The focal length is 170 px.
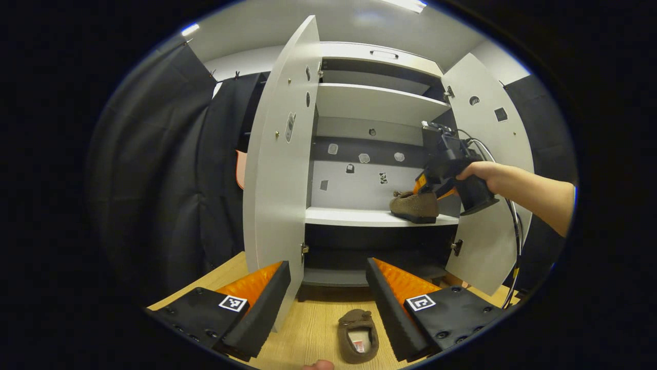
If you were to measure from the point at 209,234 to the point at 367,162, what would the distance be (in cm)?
102.8

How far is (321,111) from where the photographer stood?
2.202 feet

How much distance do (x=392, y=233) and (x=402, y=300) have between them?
631 mm

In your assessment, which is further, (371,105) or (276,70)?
(371,105)

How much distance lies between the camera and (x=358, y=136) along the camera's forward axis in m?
0.726

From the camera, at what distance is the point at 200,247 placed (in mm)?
716

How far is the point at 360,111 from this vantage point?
639mm

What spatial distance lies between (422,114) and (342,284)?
0.759 metres

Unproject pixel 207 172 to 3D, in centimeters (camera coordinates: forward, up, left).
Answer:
(80.6, 9.7, 72.3)

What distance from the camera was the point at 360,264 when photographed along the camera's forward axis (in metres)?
0.490

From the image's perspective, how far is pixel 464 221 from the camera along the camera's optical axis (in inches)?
13.66

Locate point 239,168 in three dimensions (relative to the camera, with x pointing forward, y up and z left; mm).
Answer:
(902, 126, 532)

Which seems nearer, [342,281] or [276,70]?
[276,70]

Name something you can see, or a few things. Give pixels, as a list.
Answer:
- shelf (353, 217)
- cable (516, 242)

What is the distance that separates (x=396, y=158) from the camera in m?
0.711

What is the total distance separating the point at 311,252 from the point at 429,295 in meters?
0.570

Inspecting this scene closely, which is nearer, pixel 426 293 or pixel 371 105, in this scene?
pixel 426 293

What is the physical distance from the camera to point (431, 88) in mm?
516
